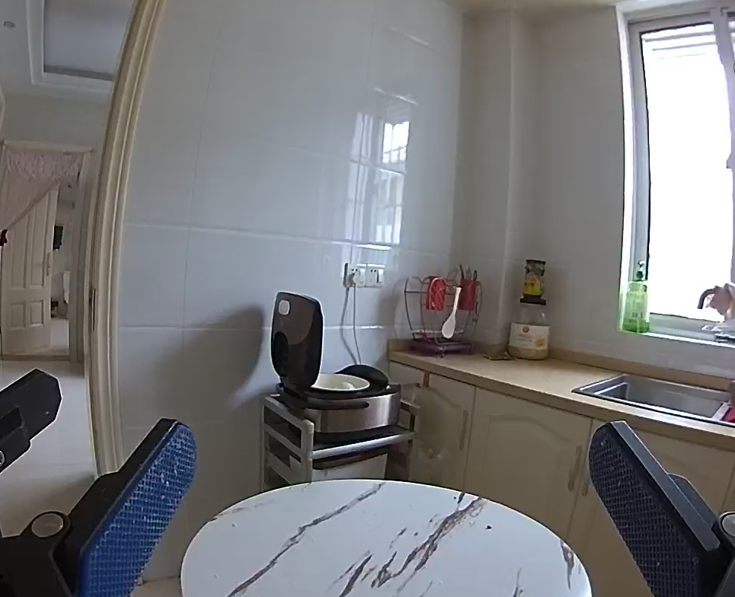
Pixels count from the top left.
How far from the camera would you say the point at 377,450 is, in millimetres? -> Estimated at 1366 millimetres.
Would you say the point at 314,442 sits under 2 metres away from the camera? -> yep
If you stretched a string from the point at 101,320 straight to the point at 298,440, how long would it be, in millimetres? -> Close to 626 millimetres.
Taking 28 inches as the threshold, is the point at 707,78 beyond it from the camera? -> yep
